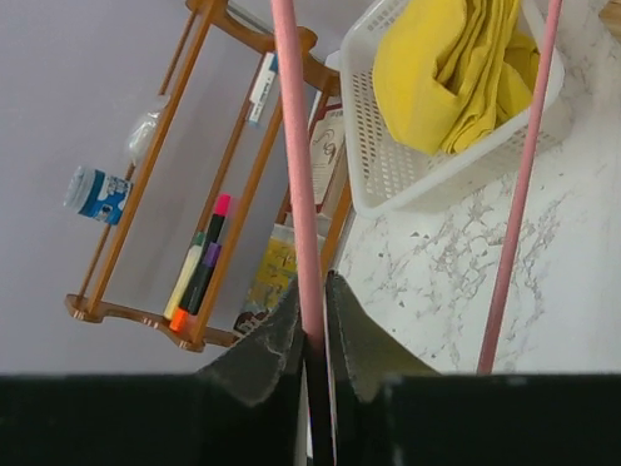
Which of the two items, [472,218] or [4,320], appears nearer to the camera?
[472,218]

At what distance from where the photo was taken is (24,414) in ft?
0.110

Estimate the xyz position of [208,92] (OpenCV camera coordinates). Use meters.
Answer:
(-0.186, -0.258, 0.891)

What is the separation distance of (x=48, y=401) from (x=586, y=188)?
0.524m

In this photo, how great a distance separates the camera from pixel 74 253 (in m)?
0.769

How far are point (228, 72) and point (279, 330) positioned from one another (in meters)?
0.886

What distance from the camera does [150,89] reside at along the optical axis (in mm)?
837

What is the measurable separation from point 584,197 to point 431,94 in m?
0.182

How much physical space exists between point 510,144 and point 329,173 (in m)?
0.338

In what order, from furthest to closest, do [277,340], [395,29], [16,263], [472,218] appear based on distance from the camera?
1. [16,263]
2. [395,29]
3. [472,218]
4. [277,340]

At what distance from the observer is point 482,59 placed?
44.5cm

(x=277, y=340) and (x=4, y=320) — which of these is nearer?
(x=277, y=340)

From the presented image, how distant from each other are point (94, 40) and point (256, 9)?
297mm

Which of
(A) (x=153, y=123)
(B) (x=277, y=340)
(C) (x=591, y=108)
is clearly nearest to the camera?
(B) (x=277, y=340)

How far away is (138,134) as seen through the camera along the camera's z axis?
26.49 inches

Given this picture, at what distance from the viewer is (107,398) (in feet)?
0.112

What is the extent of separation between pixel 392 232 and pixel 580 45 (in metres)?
0.314

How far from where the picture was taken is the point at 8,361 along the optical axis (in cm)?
71.9

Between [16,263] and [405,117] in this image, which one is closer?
[405,117]

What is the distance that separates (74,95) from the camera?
2.525ft

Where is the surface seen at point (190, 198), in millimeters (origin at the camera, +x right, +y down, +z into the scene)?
(-211, -62, 874)

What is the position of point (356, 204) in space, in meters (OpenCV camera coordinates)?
(0.054, -0.033, 0.573)

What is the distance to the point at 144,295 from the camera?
83.1 cm
